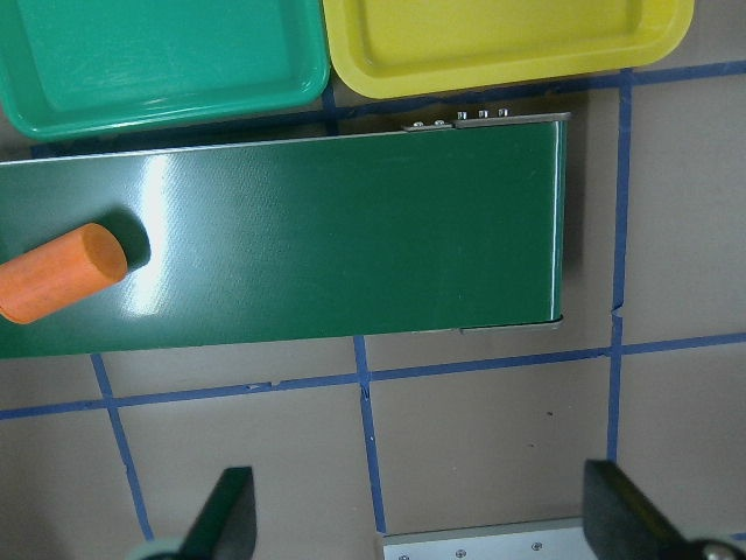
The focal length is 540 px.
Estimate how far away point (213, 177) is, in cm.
38.5
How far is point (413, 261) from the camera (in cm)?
40.4
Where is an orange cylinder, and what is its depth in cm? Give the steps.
Location: (84, 261)
Opposite edges: (44, 245), (72, 304)
Apparent span = √((72 - 44)² + (304 - 245)²) = 65 px
Actual span ≈ 4.6 cm
Depth = focal length × actual span / apparent span = 540 × 4.6 / 65 = 38.2 cm
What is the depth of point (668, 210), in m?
0.464
